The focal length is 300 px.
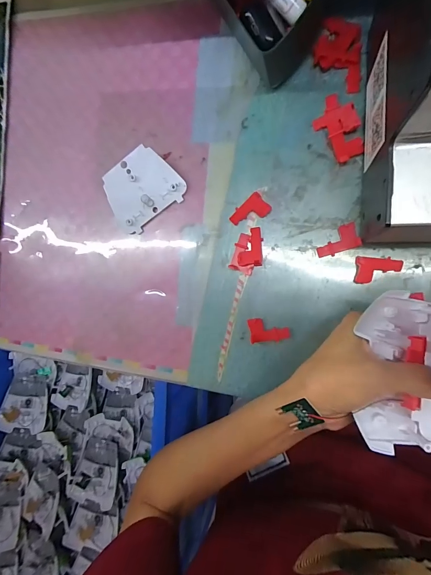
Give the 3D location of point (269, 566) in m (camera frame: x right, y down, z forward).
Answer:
(0.041, 0.210, 0.228)

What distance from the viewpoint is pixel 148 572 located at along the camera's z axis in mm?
265

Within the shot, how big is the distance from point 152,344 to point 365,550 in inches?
9.65

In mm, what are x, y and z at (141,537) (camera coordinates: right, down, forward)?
(-66, 222, 270)

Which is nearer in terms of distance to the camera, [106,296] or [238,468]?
[238,468]

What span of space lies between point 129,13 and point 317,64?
0.694 feet

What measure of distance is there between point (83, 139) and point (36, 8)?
17.3cm

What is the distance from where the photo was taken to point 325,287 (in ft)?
0.93

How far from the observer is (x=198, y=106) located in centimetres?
31.4

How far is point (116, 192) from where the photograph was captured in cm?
32.0

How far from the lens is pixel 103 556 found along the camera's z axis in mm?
258

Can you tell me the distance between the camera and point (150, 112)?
324 mm

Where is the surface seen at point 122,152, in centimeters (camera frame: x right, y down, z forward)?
(-10.4, -15.1, 34.0)

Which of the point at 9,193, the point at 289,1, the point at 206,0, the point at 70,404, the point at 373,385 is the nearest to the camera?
the point at 373,385

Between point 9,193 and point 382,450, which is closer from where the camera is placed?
point 382,450

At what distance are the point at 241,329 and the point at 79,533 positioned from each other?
1.857ft

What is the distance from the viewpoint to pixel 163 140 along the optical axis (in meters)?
0.32

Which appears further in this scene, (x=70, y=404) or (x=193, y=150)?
(x=70, y=404)

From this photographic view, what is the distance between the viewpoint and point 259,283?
300mm

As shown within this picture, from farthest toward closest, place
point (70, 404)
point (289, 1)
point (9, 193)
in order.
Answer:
point (70, 404), point (9, 193), point (289, 1)

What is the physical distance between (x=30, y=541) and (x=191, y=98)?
0.78m

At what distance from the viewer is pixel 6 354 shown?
0.59 metres

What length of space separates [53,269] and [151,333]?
5.60 inches
